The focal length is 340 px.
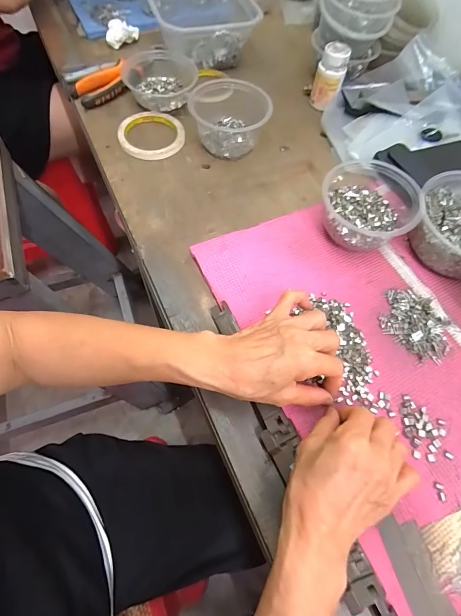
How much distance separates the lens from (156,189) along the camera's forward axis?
1.555ft

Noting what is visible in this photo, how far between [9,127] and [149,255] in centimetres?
63.7

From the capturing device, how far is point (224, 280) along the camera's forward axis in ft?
1.31

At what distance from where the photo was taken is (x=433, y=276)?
16.49 inches

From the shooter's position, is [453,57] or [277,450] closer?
[277,450]

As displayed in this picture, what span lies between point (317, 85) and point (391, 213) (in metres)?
0.27

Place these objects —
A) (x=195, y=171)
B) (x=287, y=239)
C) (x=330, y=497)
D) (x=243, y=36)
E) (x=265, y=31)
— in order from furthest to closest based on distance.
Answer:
1. (x=265, y=31)
2. (x=243, y=36)
3. (x=195, y=171)
4. (x=287, y=239)
5. (x=330, y=497)

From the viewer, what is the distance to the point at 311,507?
0.24 m

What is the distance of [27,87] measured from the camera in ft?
2.29

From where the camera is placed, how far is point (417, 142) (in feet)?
1.75

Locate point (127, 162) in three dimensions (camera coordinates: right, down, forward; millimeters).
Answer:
(-151, -214, 495)

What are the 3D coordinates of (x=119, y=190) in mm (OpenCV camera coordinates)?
(-154, -162, 467)

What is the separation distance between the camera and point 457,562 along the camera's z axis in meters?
0.29

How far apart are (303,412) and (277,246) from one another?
20.3cm

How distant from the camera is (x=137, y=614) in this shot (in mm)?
459

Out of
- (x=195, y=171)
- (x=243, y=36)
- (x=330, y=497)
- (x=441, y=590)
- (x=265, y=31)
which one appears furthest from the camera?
(x=265, y=31)

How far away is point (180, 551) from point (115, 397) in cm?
50.1

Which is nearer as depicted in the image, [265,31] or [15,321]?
[15,321]

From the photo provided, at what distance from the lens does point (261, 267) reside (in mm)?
411

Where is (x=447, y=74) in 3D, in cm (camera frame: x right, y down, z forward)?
(36.2, -38.9, 56.3)

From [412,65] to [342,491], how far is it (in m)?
0.68

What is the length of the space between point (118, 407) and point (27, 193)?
0.63 m

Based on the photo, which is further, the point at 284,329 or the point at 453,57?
the point at 453,57
